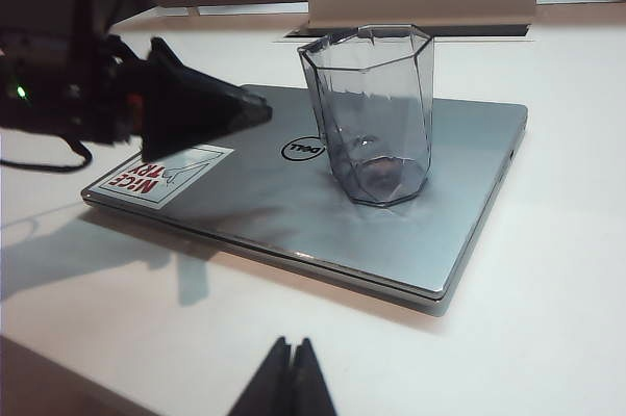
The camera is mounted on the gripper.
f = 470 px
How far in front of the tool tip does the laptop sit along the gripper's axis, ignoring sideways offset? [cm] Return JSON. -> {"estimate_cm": 23.9}
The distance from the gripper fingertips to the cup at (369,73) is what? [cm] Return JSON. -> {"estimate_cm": 19.8}
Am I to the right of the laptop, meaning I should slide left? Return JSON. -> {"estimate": true}
